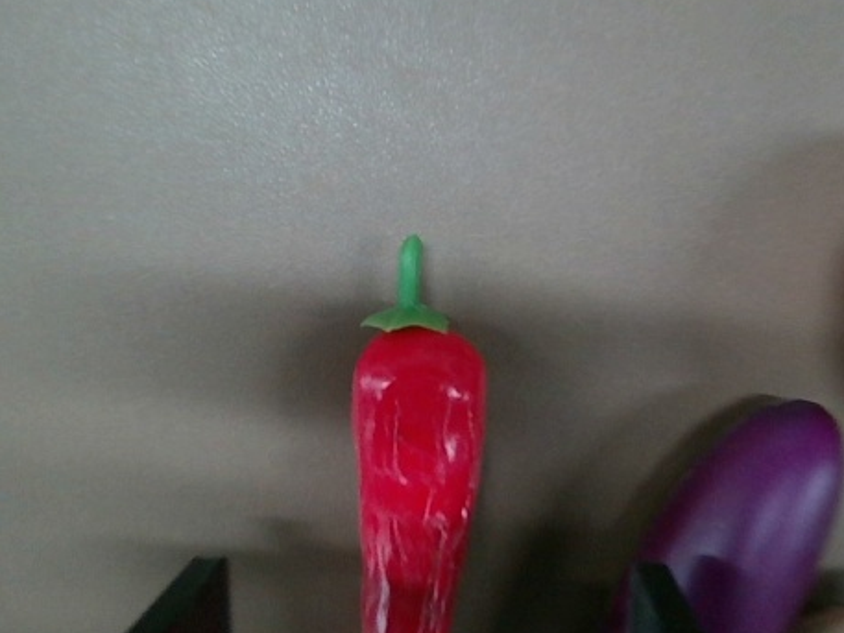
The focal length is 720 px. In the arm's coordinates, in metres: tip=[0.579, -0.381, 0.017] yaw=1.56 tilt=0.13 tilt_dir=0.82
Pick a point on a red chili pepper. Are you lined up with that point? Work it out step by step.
Red chili pepper: at (416, 467)
Spot straight below the gripper: (431, 574)
Error right in the picture ≈ -0.002 m
Error up in the picture ≈ 0.027 m
Picture right, in the arm's axes = (cos(yaw), sin(yaw)) = (cos(1.56), sin(1.56)) = (0.011, 1.000)
Picture up, in the arm's axes = (-sin(yaw), cos(yaw)) = (-1.000, 0.011)
Move = error right × picture right + error up × picture up = -0.002 × (0.011, 1.000) + 0.027 × (-1.000, 0.011) = (-0.027, -0.002) m
Target = tip + move = (0.579, -0.381) + (-0.027, -0.002) = (0.552, -0.383) m
Length of the move = √((-0.027)² + (-0.002)²) = 0.027 m
Lined up (within 0.02 m)? 0.027 ≥ 0.02, so no
